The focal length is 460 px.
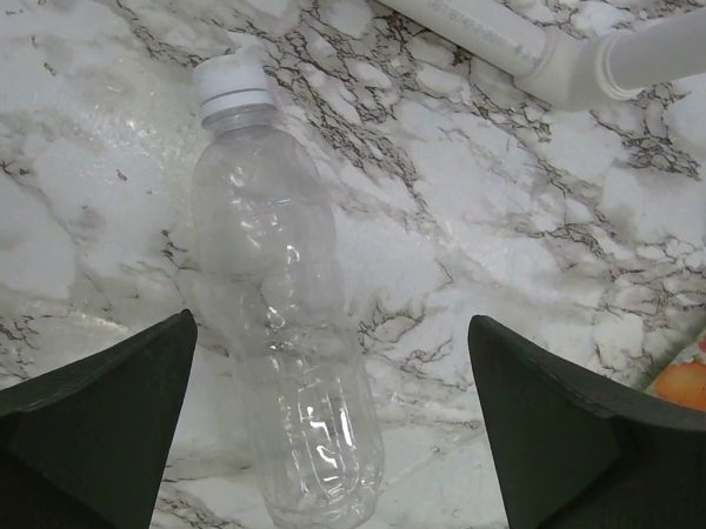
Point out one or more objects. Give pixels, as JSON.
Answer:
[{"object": "clear unlabelled bottle", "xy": [284, 367]}]

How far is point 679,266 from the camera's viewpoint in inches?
12.43

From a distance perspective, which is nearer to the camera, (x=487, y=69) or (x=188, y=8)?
(x=188, y=8)

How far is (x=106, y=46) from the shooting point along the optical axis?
0.696 ft

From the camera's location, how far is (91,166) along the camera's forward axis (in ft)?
0.711

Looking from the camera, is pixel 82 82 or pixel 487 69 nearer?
pixel 82 82

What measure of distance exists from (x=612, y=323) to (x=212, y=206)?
26.5cm

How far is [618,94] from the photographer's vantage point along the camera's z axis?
0.228 metres

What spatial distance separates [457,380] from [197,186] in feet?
0.612

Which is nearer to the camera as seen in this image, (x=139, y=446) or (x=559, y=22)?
(x=139, y=446)

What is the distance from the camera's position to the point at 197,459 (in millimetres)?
247

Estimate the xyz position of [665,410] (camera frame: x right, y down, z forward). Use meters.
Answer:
(0.051, 0.024, 0.074)

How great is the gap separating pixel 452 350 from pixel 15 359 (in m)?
0.230

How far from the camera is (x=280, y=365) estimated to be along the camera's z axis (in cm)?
24.2

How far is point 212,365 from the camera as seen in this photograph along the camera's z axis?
0.243m

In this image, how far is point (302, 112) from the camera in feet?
0.783

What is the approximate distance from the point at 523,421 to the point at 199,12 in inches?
8.86

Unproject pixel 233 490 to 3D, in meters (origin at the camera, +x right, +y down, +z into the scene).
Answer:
(-0.067, 0.126, 0.255)
